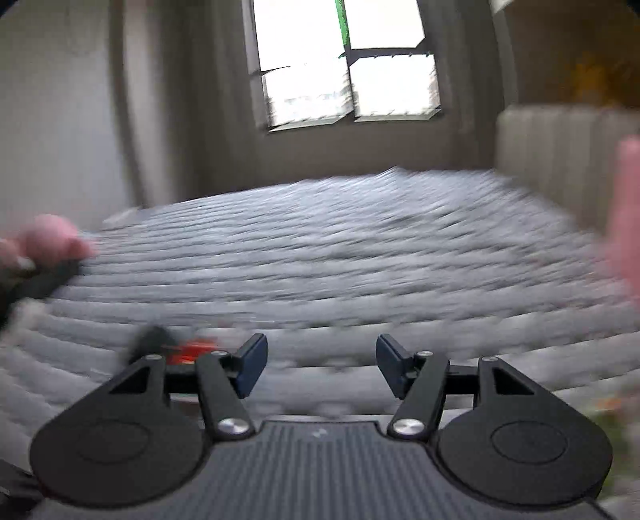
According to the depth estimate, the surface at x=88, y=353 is 38.6 centimetres from the camera.
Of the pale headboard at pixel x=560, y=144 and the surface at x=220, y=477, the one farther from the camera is the pale headboard at pixel x=560, y=144.
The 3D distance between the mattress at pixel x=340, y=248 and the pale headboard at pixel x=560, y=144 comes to 80.4 centimetres.
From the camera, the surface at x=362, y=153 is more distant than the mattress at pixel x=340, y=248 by 140.4 centimetres.
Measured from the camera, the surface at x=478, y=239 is 56.3 centimetres away.
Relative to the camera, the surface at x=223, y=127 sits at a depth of 198.8 centimetres.
